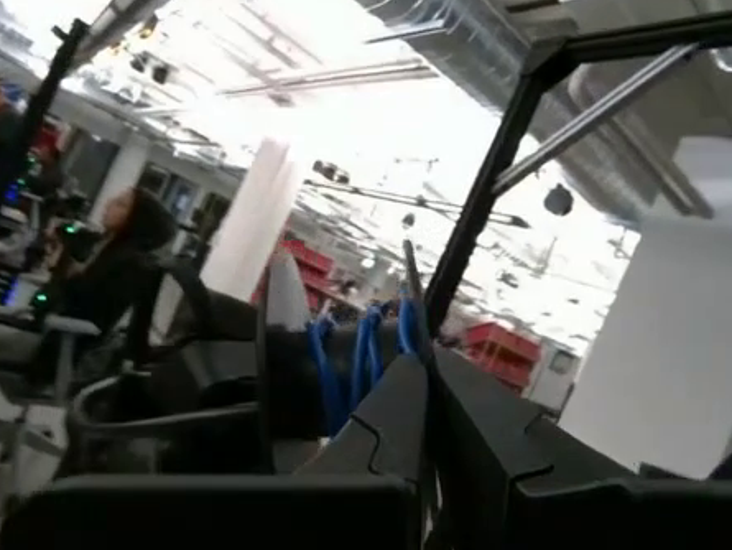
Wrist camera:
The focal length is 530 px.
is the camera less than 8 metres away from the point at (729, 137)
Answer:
yes
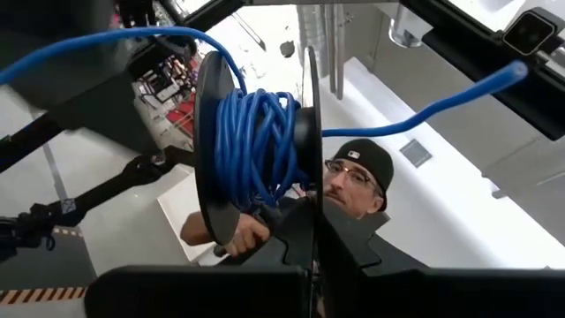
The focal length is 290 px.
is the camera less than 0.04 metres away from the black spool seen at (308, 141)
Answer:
no
